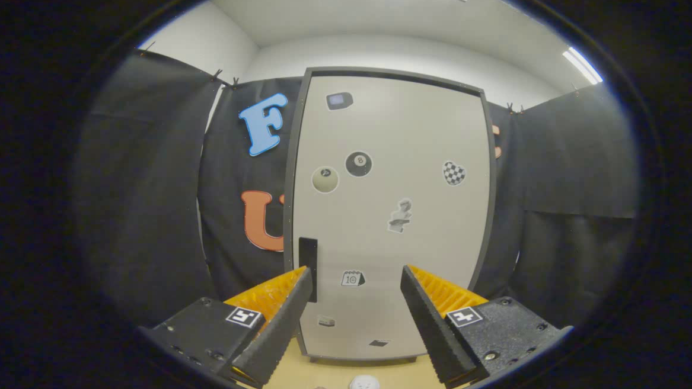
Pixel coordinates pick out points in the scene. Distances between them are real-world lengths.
Between the point at 331,330 and the point at 502,149, the distance is 124.1 centimeters.
The point at 289,210 and the point at 369,136 are 19.4 centimeters apart.
The point at 289,210 lies at roughly 31.6 centimeters from the camera.
The estimated depth of the point at 491,86 from the camera is 82.8 centimeters.
